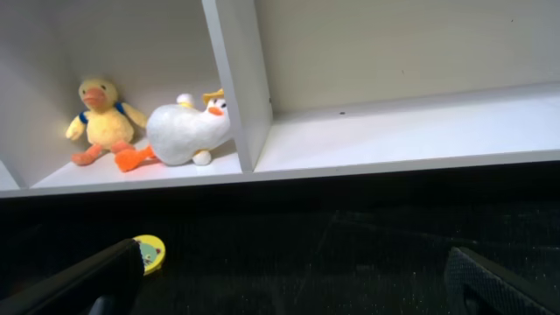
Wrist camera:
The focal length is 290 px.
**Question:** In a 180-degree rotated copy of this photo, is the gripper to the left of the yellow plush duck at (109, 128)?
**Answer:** Yes.

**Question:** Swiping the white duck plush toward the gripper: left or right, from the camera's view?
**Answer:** Right.

